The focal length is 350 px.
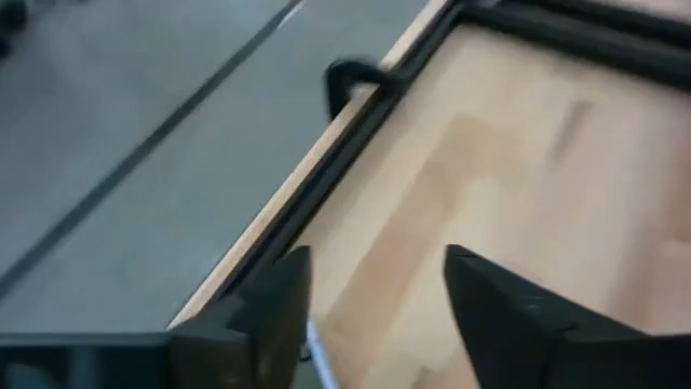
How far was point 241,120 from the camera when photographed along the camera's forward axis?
1521 millimetres

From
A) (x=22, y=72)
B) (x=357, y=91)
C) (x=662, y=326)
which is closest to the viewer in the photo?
(x=662, y=326)

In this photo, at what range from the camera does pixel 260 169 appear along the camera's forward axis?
139.8 centimetres

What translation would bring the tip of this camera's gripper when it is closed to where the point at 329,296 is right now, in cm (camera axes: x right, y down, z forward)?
(-2.4, 5.3, 14.7)

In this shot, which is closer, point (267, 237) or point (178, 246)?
point (267, 237)

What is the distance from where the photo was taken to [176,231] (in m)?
1.30

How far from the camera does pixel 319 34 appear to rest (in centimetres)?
172.9

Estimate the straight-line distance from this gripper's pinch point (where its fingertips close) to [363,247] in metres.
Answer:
0.16

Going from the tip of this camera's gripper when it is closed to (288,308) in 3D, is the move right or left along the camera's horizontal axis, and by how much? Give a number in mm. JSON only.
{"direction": "left", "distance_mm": 23}

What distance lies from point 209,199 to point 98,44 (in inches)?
49.00

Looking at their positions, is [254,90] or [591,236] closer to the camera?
[591,236]

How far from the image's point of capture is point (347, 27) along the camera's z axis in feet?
5.68

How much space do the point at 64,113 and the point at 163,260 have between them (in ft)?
3.23

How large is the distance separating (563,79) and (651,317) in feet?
0.71

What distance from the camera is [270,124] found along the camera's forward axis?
1.50 m

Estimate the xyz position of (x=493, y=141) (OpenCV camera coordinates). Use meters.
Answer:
(0.128, -0.050, 0.307)

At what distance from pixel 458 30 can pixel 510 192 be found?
199 mm

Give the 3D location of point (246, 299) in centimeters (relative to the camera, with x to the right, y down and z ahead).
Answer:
(-2.0, 2.0, 6.9)

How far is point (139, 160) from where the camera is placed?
57.88 inches

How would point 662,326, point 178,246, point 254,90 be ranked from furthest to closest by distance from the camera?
point 254,90 → point 178,246 → point 662,326

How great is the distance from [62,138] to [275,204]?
5.873 feet

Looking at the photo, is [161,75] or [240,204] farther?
[161,75]

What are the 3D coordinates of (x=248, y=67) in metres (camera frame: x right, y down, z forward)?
(-0.479, -0.625, 1.672)

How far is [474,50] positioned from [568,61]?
90mm

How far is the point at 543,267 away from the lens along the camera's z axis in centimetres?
25.3

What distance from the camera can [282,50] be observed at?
1704mm

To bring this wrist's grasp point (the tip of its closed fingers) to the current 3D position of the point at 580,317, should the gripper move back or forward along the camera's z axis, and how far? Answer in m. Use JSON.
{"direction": "back", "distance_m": 0.047}
